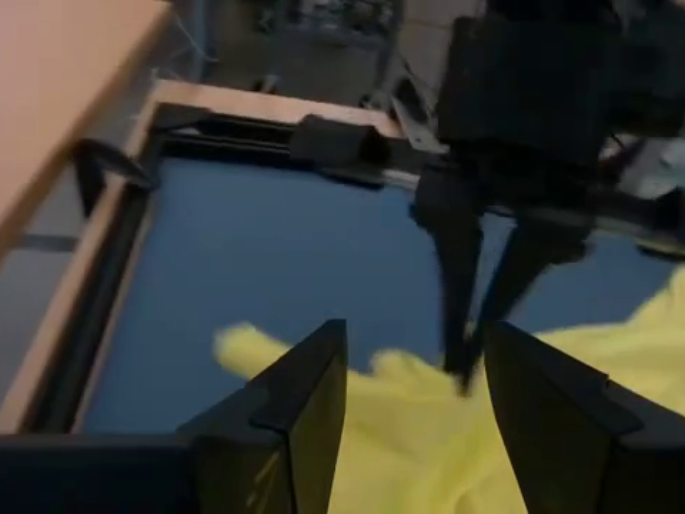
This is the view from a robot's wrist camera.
What distance is point (x=40, y=180) from the camera at in centimetres? Digits only.

38.6

How far is point (x=221, y=102) from me, looking through this camera in centimetres? Digits only.

60.0

Point (x=324, y=334) closer than point (x=236, y=324)? Write 1 for yes and 0 for no.

1

Along the viewing direction, how far away is point (x=180, y=107) in centimetres? Digits only.

54.4

By how much does the camera's distance to point (x=680, y=216) exceed its distance to point (x=287, y=413) in centimetres? Digits only.

9.1

